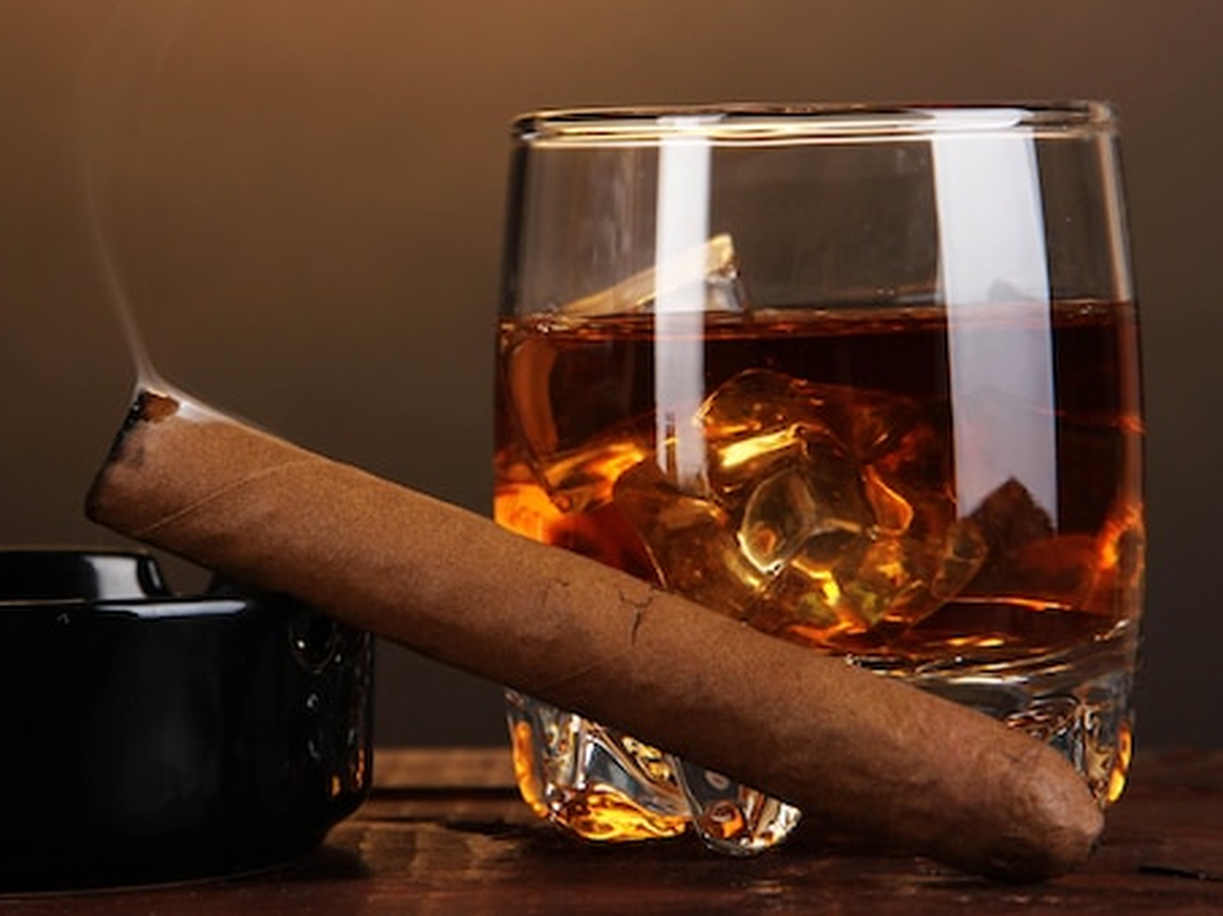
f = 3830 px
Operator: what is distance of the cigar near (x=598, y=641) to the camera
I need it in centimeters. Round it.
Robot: 49
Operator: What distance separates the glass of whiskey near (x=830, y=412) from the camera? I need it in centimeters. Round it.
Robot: 51
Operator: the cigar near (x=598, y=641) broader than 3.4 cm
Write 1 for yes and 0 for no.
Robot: 0
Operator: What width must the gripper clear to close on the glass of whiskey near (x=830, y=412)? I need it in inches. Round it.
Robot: 3
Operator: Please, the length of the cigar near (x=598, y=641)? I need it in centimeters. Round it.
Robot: 14
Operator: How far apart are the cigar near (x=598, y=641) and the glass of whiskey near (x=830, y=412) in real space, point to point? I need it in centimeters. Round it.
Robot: 5
